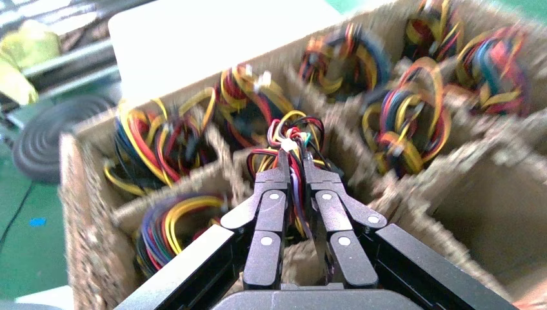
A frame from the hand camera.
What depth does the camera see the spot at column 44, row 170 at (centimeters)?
78.9 cm
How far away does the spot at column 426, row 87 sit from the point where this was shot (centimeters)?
23.3 cm
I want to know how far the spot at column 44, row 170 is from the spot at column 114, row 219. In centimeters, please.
81.0 cm
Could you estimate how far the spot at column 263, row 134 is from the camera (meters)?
0.267 m
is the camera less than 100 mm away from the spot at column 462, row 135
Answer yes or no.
no
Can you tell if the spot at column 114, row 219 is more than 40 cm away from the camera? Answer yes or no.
no
